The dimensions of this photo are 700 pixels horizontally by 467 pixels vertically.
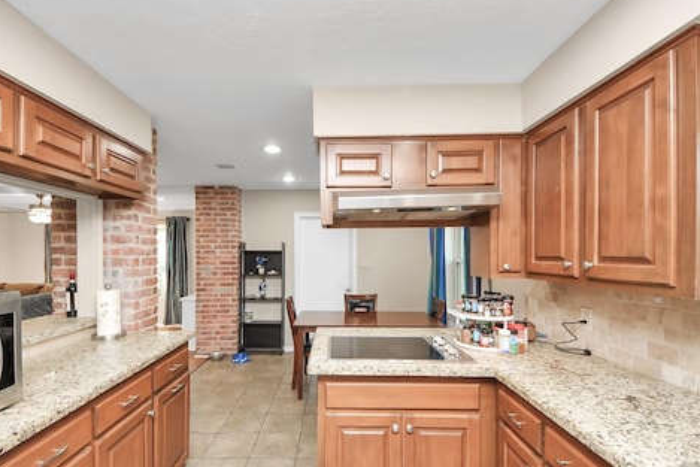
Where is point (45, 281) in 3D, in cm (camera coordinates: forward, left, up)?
(208, 186, -29)

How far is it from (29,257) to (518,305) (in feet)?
10.2

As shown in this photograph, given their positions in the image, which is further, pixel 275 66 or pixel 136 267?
pixel 136 267

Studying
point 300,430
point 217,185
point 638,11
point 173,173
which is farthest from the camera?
point 217,185

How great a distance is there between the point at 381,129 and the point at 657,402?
1707 mm

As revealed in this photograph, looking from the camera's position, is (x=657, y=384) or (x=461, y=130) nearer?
(x=657, y=384)

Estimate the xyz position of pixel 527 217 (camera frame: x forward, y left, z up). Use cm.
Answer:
(210, -98, 9)

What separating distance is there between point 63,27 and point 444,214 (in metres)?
2.09

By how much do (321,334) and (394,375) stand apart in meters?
0.81

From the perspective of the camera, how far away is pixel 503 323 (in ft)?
6.63

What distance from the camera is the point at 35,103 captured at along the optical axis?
4.92ft

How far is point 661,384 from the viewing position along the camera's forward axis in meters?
1.51

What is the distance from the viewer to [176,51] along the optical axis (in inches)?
66.2

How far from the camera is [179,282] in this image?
6.39 metres

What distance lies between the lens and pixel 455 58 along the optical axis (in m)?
1.85

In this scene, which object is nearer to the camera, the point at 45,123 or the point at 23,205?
the point at 45,123

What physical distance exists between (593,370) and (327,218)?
59.5 inches

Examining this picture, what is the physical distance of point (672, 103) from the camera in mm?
1264

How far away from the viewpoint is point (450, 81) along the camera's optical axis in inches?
82.3

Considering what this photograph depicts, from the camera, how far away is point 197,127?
8.75 ft

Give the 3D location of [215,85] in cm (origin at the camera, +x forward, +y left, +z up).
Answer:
(203, 76, 82)

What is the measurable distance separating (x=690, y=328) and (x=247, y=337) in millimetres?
4703

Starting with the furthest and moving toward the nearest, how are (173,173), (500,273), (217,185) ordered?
(217,185)
(173,173)
(500,273)
